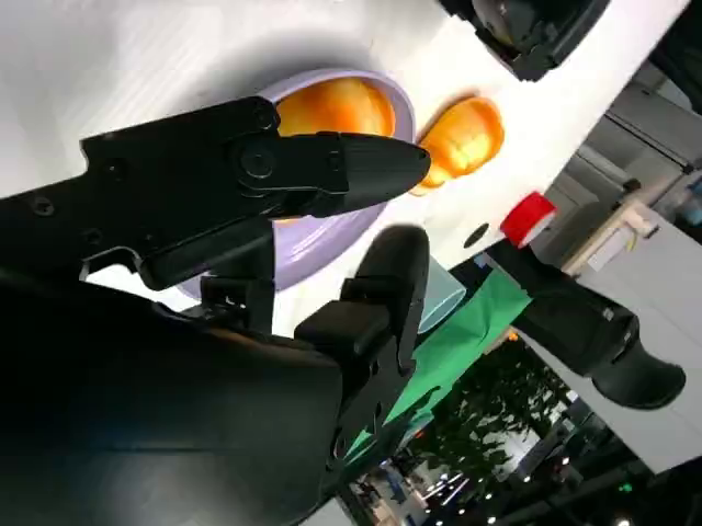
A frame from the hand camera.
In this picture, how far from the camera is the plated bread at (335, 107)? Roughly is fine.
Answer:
Approximately 24 cm
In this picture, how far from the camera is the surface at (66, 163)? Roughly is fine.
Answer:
Approximately 20 cm
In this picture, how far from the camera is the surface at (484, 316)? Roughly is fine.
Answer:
Approximately 111 cm
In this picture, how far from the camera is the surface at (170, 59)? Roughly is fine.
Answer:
Approximately 19 cm
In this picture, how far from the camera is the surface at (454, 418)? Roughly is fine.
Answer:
Approximately 447 cm
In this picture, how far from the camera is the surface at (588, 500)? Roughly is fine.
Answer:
Approximately 426 cm
